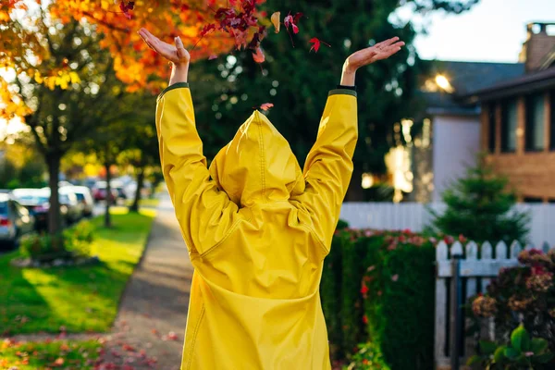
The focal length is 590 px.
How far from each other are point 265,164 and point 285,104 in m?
11.7

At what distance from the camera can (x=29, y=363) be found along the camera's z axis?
609 cm

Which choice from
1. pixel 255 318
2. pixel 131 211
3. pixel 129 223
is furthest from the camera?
pixel 131 211

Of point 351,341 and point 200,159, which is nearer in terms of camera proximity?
point 200,159

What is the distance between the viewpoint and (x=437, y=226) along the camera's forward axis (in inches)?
409

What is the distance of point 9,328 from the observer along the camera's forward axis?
771 centimetres

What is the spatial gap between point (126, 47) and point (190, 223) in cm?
473

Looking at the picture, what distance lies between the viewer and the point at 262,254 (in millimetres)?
2500

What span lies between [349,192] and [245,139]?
43.2ft

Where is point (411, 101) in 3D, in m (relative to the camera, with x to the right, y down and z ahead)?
(3.35, -2.10, 14.84)

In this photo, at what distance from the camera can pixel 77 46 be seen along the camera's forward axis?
1239cm

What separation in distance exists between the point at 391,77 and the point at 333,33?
5.92 feet

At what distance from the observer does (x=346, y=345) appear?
6.61m

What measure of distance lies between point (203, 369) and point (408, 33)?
1339 centimetres

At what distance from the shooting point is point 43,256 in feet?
42.4

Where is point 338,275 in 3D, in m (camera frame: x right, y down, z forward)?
(0.71, 1.06, 6.95)

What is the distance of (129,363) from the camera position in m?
6.61

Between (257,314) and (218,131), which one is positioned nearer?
(257,314)

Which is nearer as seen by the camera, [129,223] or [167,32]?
[167,32]

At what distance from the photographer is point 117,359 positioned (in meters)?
6.71

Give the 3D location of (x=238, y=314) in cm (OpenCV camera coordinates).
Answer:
(-16, 54, 248)

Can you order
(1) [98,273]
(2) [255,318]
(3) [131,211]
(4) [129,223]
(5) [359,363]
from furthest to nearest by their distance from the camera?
1. (3) [131,211]
2. (4) [129,223]
3. (1) [98,273]
4. (5) [359,363]
5. (2) [255,318]

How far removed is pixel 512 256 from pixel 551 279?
1.04 metres
